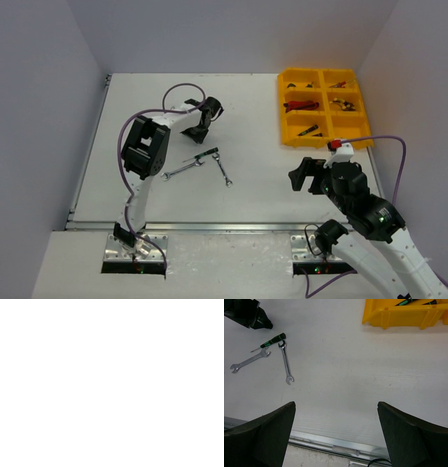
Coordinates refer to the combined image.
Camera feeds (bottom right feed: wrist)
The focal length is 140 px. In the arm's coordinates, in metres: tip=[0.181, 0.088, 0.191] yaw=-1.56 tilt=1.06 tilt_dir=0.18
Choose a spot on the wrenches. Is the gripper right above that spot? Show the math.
Wrenches: at (250, 360)
Going straight down, the gripper lands at: (360, 408)
Error right in the image ≈ -0.365 m
Error up in the image ≈ 0.167 m
Image right, in the arm's axes = (cos(yaw), sin(yaw)) = (cos(-1.56), sin(-1.56)) = (0.011, -1.000)
Image up, in the arm's axes = (-sin(yaw), cos(yaw)) = (1.000, 0.011)
Move = error right × image right + error up × image up = -0.365 × (0.011, -1.000) + 0.167 × (1.000, 0.011) = (0.163, 0.367) m
Goal = tip + move = (0.181, 0.088) + (0.163, 0.367) = (0.344, 0.455) m
Distance to move = √(0.163² + 0.367²) = 0.402 m
Lined up (within 0.02 m)? 0.402 ≥ 0.02, so no
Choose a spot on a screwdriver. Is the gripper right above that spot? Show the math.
Screwdriver: at (273, 340)
Going straight down, the gripper lands at: (360, 408)
Error right in the image ≈ -0.266 m
Error up in the image ≈ 0.218 m
Image right, in the arm's axes = (cos(yaw), sin(yaw)) = (cos(-1.56), sin(-1.56)) = (0.011, -1.000)
Image up, in the arm's axes = (-sin(yaw), cos(yaw)) = (1.000, 0.011)
Move = error right × image right + error up × image up = -0.266 × (0.011, -1.000) + 0.218 × (1.000, 0.011) = (0.215, 0.268) m
Goal = tip + move = (0.181, 0.088) + (0.215, 0.268) = (0.396, 0.356) m
Distance to move = √(0.215² + 0.268²) = 0.344 m
Lined up (within 0.02 m)? 0.344 ≥ 0.02, so no
